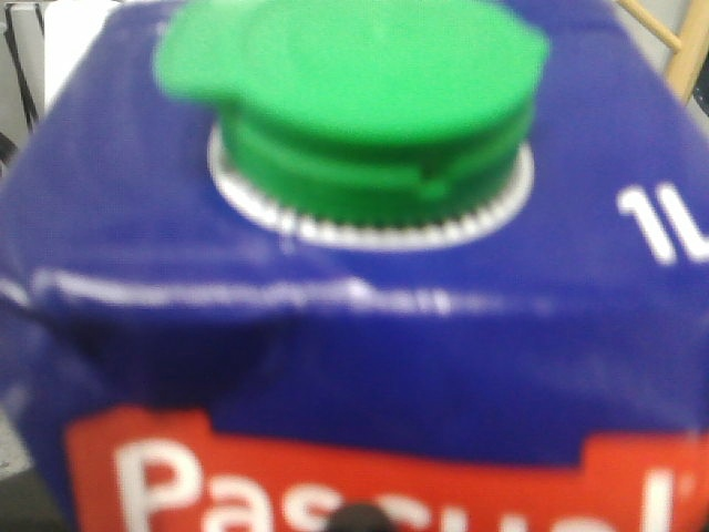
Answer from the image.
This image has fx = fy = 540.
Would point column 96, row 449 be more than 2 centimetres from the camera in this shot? yes
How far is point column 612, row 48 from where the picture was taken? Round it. 8 centimetres
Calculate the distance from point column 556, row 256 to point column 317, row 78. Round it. 3 centimetres
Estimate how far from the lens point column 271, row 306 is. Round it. 5 centimetres
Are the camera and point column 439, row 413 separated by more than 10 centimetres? no
